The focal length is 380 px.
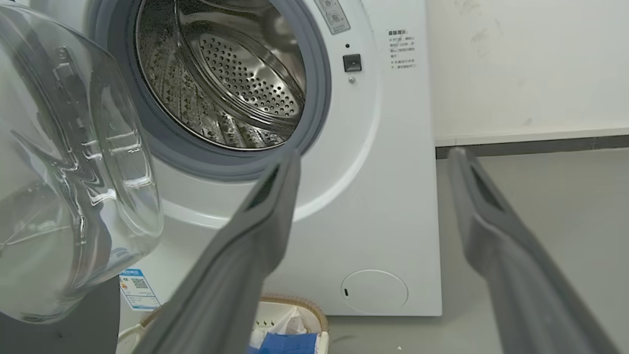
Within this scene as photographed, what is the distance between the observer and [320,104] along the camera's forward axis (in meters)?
0.503

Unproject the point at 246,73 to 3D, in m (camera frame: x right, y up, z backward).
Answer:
(-0.162, 0.250, -0.910)

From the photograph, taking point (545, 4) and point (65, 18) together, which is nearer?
point (65, 18)

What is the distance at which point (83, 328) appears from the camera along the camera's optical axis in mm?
354

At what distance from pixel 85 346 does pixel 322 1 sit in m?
0.410

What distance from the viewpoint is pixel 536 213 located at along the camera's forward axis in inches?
33.19

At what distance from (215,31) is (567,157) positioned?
101.3cm

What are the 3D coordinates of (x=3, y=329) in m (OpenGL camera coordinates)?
(-0.200, -0.098, -0.272)

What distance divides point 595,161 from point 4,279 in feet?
3.970

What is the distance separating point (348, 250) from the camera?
609 mm

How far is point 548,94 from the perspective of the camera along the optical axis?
37.59 inches

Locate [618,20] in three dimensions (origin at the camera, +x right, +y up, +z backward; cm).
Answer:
(77.1, 39.6, -81.2)

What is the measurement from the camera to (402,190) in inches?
20.70

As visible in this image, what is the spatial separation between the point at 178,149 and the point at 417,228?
1.288 feet

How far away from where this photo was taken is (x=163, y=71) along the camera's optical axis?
640 mm

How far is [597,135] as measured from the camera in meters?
0.974

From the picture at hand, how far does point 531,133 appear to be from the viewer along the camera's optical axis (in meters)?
1.023

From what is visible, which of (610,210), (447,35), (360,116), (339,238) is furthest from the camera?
(447,35)

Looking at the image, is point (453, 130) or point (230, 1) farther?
point (453, 130)

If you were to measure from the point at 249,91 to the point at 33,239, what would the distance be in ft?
2.253

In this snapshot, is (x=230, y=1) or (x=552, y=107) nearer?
(x=230, y=1)

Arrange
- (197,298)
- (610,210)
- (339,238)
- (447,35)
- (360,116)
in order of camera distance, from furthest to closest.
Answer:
(447,35)
(610,210)
(339,238)
(360,116)
(197,298)

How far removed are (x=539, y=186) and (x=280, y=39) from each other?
29.79 inches
